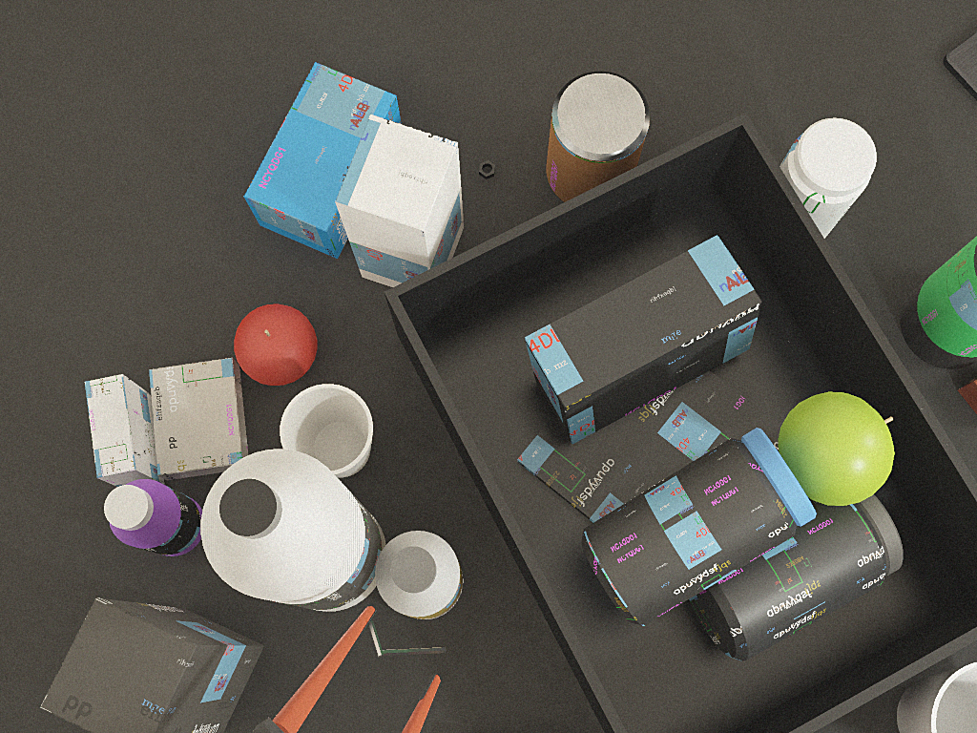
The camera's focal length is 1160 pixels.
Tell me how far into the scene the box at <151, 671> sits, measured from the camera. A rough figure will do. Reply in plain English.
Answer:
Looks like 27 in.
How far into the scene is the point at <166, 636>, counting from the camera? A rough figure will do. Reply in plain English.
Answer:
27 in from the camera.
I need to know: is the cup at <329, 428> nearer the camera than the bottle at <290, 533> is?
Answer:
no
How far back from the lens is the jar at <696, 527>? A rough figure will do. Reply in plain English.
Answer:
The depth is 29 in.
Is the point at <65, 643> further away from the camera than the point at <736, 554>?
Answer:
yes
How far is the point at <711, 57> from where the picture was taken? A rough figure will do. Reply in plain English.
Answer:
Approximately 39 in.
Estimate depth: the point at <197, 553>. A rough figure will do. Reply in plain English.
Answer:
36 in from the camera.
